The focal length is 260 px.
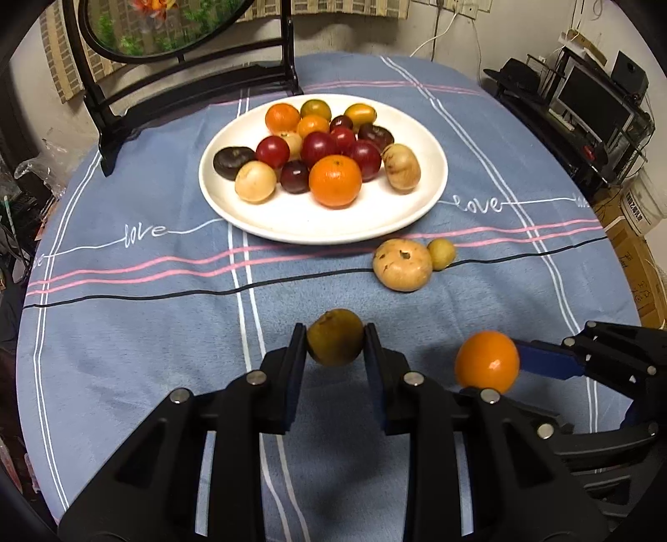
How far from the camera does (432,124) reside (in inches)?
12.14

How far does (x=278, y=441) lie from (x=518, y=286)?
0.244 m

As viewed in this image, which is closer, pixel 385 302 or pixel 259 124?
pixel 385 302

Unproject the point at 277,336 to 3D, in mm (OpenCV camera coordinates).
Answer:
(-41, 52, 179)

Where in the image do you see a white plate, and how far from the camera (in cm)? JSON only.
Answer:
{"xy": [292, 225], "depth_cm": 21.6}

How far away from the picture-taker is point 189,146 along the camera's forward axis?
282 millimetres

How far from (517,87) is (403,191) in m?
1.093

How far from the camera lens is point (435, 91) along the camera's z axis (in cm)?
35.8

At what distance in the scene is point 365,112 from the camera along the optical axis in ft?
0.871

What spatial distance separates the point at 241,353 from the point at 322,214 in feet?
0.442

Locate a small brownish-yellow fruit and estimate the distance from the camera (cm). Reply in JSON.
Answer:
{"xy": [335, 337], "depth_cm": 10.7}

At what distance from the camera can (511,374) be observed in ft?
0.304

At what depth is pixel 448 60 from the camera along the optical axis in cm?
81.6

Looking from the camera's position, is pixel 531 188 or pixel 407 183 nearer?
pixel 407 183

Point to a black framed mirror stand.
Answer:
[187,79]

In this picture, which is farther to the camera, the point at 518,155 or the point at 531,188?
the point at 518,155

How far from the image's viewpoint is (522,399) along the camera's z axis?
0.149m

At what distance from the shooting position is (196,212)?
230 mm

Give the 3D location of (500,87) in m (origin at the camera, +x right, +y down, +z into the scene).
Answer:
(0.786, -0.829, 0.787)

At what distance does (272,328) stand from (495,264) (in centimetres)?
20.7

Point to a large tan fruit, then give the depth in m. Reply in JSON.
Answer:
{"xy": [402, 264], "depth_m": 0.180}
